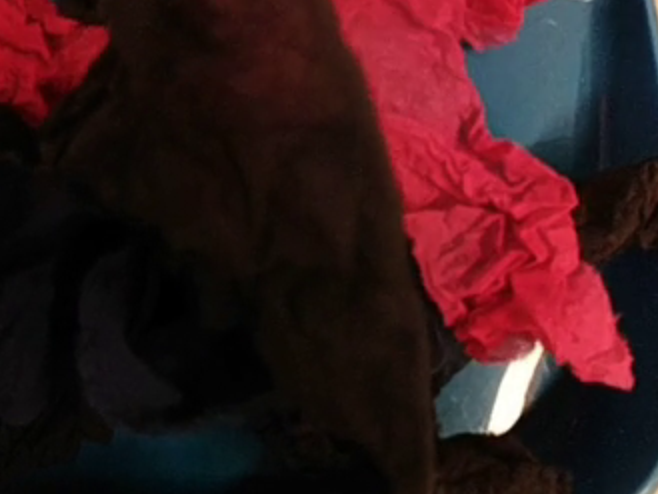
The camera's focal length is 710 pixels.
How far does the spot at pixel (225,247) lie from the point of view of this shot? -> 6.2 cm
Tell me by how much the spot at pixel (267,467) is farther from the camera than the spot at pixel (155,47). -> 3.3 cm
what depth is the spot at pixel (309,327) at -> 6.0 cm
4 cm — is the spot at pixel (67,101) closer than that to the camera? -> no
In three-dimensional space, how far apart are the spot at pixel (225,247) and the spot at pixel (295,263)? -> 0.7 cm
